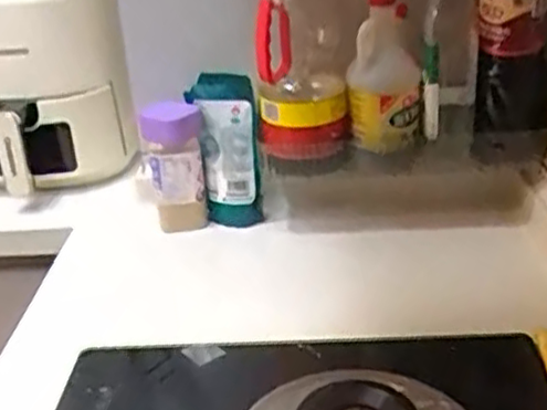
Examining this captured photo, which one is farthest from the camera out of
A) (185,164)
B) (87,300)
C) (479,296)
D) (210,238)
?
(87,300)

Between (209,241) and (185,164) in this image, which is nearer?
(185,164)

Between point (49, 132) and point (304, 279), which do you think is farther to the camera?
point (49, 132)

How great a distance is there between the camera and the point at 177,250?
1.07m

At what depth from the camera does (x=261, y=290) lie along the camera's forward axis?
3.322ft

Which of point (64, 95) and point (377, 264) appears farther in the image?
point (64, 95)

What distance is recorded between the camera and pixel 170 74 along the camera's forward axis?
37.49 inches

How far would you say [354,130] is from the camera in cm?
88.9

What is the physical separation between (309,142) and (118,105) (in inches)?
12.93

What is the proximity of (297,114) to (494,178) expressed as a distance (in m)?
0.25

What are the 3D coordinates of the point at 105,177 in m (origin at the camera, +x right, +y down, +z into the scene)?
(-0.257, -0.042, 1.167)

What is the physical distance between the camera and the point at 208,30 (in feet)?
2.94

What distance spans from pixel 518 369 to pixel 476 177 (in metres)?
0.29

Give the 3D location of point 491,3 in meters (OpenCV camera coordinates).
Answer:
(0.230, -0.213, 0.807)

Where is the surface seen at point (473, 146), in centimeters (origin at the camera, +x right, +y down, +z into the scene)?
(23.1, -6.8, 87.7)

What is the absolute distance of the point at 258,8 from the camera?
2.799ft

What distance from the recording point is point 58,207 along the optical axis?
1165mm

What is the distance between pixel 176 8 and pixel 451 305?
0.48 m

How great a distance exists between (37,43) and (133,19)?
0.520ft

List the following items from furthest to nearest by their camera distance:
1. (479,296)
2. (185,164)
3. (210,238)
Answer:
(210,238), (185,164), (479,296)

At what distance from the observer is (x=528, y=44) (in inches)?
31.02

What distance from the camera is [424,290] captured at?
2.977ft

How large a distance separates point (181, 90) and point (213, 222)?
0.576ft
